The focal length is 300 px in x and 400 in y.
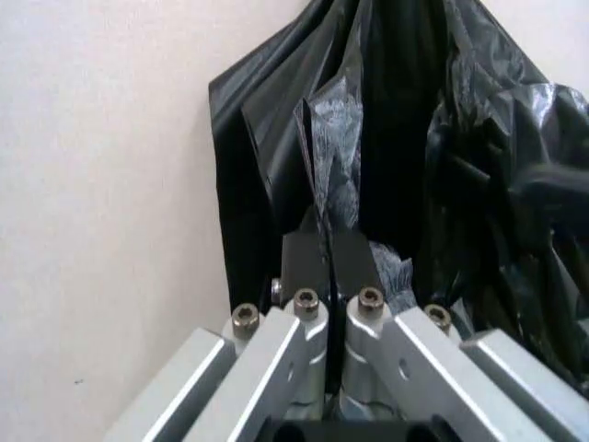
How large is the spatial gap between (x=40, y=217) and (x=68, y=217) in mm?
19

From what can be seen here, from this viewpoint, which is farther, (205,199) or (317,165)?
(205,199)

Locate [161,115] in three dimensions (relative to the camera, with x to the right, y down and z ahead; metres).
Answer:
(-0.105, -0.064, 0.240)

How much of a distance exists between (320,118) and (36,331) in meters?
0.286

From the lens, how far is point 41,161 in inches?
8.83

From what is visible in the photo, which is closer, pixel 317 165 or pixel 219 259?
pixel 317 165

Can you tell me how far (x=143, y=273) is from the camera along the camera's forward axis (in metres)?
0.271

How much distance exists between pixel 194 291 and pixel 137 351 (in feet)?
0.234

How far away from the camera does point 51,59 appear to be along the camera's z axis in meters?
0.209

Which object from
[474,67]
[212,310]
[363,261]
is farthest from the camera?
[212,310]

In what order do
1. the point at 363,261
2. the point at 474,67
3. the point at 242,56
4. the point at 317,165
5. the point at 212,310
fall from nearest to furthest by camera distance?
the point at 363,261 → the point at 317,165 → the point at 474,67 → the point at 242,56 → the point at 212,310

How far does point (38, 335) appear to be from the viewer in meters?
0.258

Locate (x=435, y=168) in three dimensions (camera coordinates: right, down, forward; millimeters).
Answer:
(94, -26, 196)

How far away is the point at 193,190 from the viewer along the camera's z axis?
0.264 m

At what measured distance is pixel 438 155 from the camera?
195 millimetres

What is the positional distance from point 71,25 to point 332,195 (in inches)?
8.20

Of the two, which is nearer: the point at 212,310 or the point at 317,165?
the point at 317,165

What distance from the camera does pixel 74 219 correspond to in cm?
24.2

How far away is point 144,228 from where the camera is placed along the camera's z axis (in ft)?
0.854

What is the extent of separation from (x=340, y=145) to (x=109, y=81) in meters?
0.187

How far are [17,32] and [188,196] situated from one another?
0.137 m

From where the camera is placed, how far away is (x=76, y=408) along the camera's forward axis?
0.944ft

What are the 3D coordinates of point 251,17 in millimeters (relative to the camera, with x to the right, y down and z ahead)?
(-33, -122, 239)
